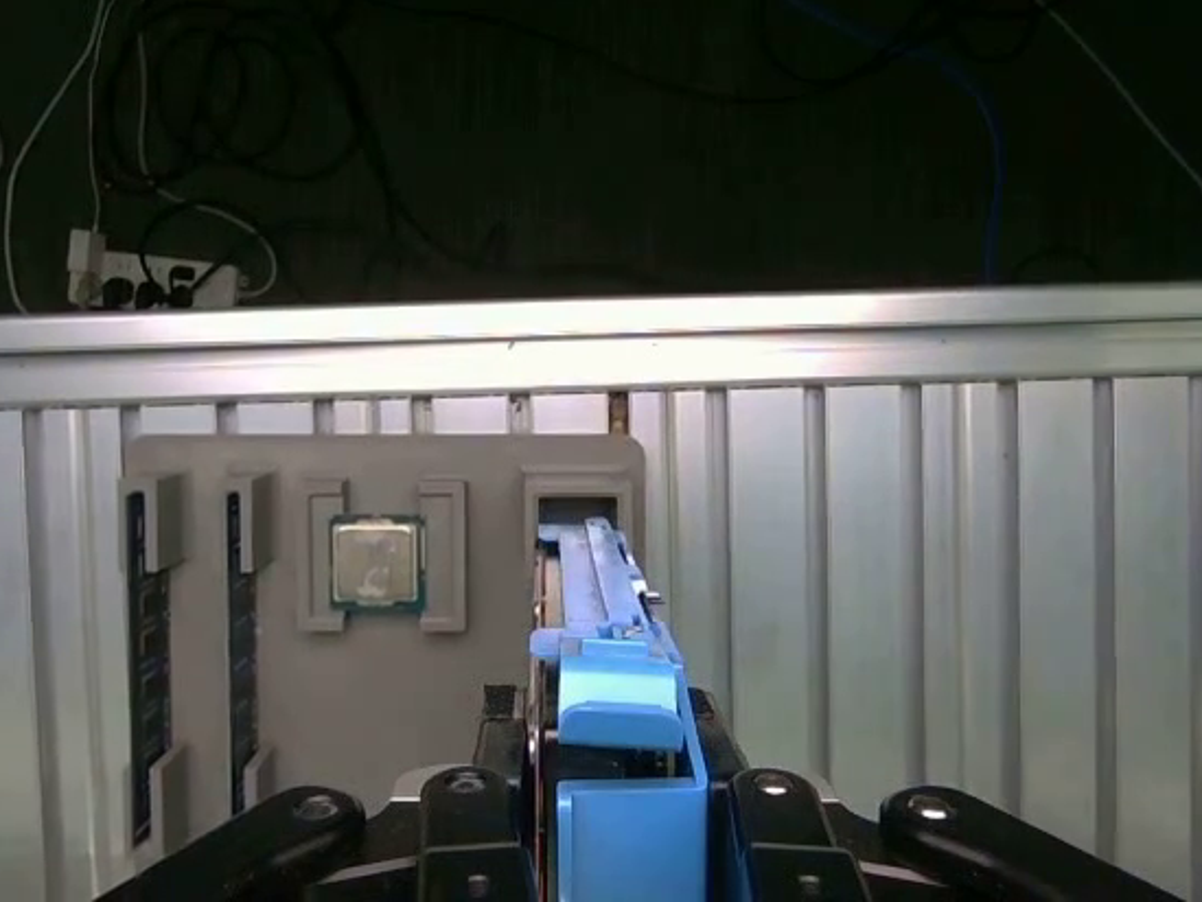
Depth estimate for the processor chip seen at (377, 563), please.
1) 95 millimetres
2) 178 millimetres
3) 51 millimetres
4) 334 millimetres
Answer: 4
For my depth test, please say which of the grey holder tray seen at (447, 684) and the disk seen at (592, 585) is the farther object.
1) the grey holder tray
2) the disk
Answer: 1
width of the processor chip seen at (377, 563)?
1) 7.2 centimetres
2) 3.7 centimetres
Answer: 2
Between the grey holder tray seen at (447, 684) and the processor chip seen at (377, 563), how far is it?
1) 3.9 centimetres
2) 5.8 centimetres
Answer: 2
